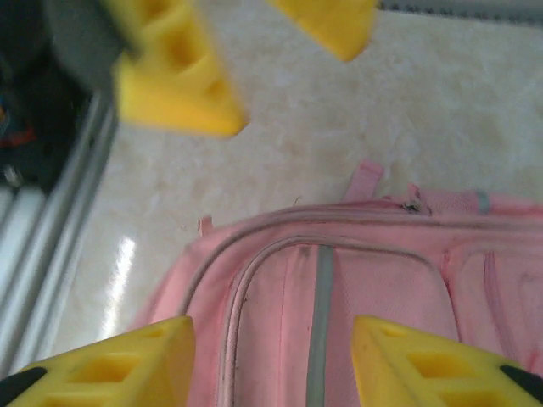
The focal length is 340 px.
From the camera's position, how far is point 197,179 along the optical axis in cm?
34.3

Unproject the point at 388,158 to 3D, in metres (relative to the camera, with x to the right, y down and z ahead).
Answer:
(0.130, -0.055, 0.372)

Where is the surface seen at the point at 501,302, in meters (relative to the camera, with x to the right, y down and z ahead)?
(0.172, 0.071, 0.246)

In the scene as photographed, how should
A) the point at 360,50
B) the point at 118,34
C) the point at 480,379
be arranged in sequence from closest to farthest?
the point at 480,379
the point at 118,34
the point at 360,50

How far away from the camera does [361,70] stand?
16.99 inches

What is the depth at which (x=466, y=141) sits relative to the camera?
391 millimetres

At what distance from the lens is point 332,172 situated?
358 millimetres

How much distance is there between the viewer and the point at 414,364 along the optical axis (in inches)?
2.77

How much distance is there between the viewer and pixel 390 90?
41.9cm

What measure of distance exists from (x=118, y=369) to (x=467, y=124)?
450 mm

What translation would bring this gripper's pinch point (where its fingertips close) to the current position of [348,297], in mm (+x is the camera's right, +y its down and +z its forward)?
(46, 19, 109)

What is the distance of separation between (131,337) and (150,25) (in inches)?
3.05

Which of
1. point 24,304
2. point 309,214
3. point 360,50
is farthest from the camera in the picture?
point 24,304

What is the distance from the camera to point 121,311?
0.923 ft

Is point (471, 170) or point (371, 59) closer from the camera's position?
point (471, 170)

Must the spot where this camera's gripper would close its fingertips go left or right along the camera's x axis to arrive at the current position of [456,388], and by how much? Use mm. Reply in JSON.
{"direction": "right", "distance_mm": 32}

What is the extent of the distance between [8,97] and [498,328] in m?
0.45

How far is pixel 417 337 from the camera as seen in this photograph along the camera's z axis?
0.08 metres

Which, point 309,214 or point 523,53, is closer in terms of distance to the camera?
point 309,214

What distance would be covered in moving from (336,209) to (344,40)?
0.13 m

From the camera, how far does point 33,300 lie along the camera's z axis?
283mm

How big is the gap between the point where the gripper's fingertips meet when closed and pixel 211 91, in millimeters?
71

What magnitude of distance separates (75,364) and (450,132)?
0.43 m

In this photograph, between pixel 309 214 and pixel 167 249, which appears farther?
pixel 167 249

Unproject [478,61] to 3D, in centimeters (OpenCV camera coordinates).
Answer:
(28.7, -20.2, 45.7)

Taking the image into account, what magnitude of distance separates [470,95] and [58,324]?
0.52 meters

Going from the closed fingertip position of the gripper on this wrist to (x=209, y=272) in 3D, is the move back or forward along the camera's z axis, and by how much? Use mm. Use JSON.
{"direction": "forward", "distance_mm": 105}
